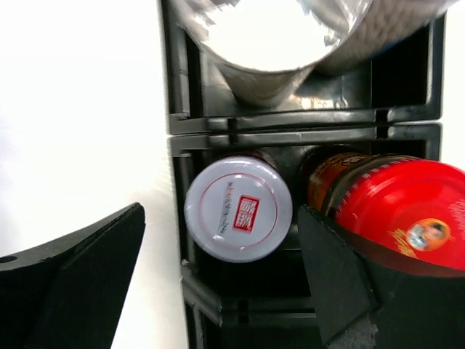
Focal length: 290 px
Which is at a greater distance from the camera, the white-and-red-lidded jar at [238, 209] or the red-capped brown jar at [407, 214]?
The white-and-red-lidded jar.
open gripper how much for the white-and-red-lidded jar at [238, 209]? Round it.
About 6 cm.
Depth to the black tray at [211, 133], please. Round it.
About 18 cm.
